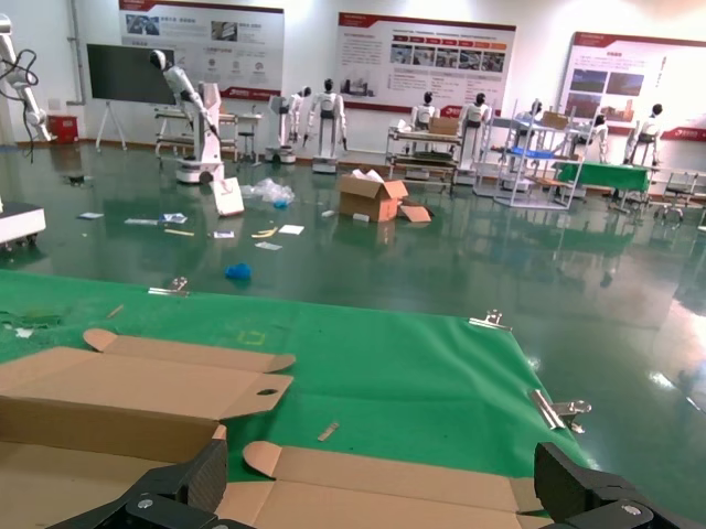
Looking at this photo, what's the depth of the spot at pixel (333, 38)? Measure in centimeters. about 616.6 cm
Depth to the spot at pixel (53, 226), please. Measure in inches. about 133.2 in
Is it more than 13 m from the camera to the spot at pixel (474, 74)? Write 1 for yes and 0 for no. 0
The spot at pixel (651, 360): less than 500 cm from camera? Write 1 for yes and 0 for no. 1
